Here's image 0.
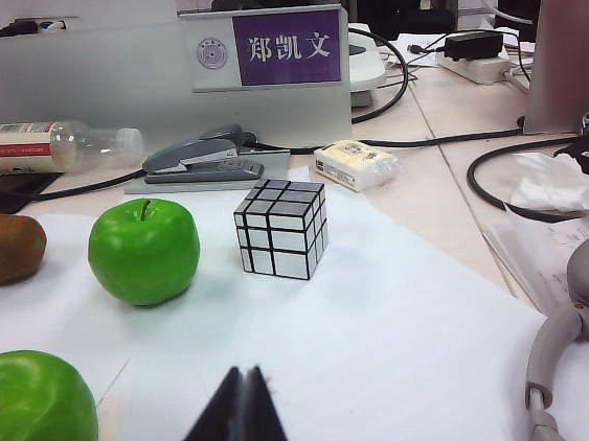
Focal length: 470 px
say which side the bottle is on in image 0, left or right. left
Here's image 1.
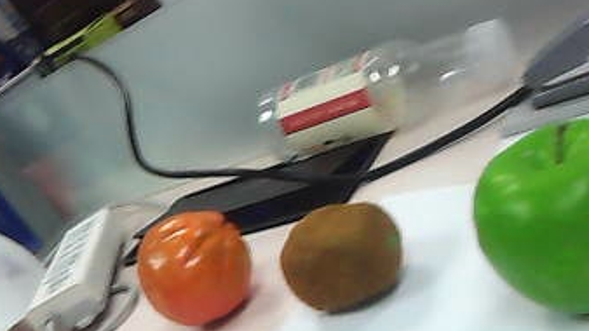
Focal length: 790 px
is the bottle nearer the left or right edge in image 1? right
